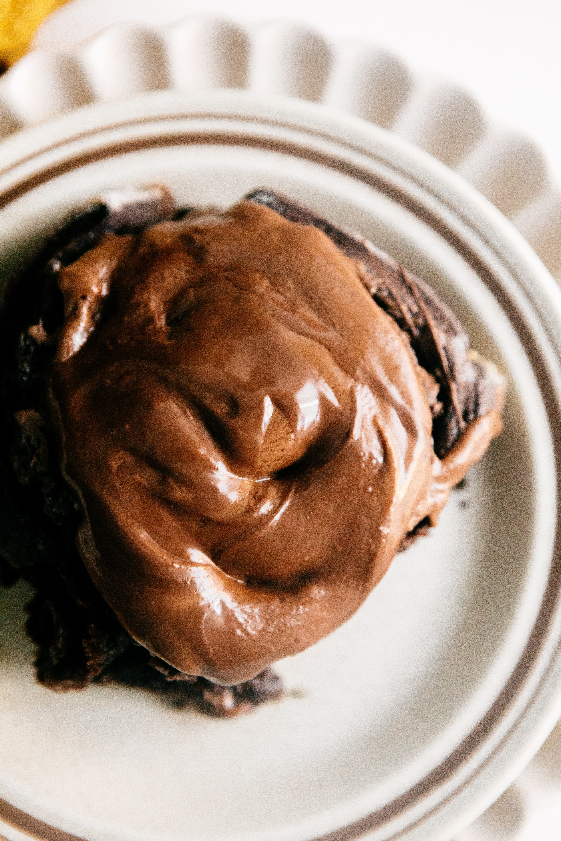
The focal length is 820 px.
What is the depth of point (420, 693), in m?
0.22
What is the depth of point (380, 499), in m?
0.16
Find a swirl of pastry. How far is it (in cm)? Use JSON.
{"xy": [238, 436], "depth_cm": 15.7}
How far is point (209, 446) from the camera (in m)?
0.16
